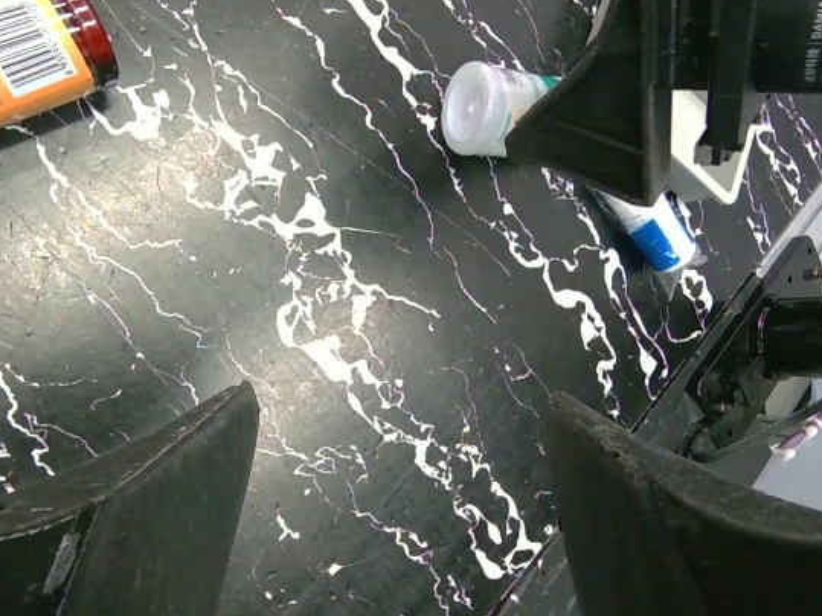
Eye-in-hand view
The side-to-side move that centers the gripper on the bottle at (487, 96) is 0.042 m to the right.
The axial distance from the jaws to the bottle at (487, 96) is 0.201 m.
